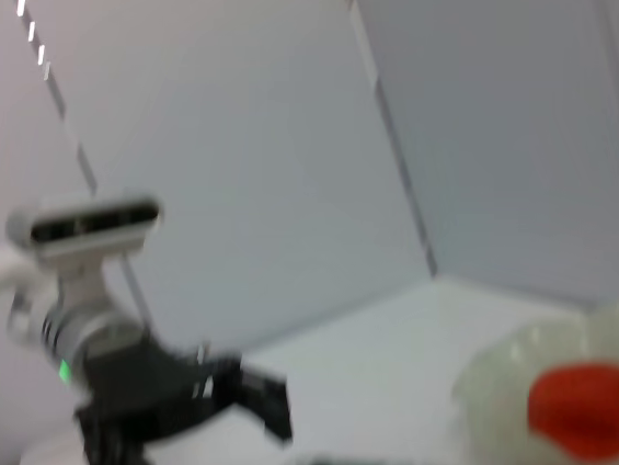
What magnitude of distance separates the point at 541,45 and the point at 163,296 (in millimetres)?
542

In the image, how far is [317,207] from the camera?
91.0 centimetres

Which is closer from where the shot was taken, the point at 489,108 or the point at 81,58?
the point at 489,108

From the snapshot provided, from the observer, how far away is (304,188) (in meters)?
0.902

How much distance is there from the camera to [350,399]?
2.122 feet

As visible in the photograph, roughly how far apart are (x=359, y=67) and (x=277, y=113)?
0.132 meters

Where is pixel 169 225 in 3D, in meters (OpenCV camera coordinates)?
(-0.180, -0.009, 0.860)

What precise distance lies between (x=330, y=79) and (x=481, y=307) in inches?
14.26

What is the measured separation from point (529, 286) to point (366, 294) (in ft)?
0.815

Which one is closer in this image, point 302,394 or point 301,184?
point 302,394

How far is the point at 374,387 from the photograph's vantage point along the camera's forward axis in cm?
65.6

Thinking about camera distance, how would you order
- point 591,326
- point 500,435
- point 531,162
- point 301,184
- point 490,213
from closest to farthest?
point 500,435
point 591,326
point 531,162
point 490,213
point 301,184

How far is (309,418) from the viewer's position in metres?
0.632

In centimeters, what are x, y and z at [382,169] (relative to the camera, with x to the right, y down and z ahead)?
(10.3, -8.9, 92.9)

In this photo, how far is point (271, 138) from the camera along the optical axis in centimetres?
88.3

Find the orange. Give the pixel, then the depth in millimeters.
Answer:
(582, 397), 419 millimeters

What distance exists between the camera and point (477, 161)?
2.530 feet

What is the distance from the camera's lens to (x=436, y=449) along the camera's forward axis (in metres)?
0.515
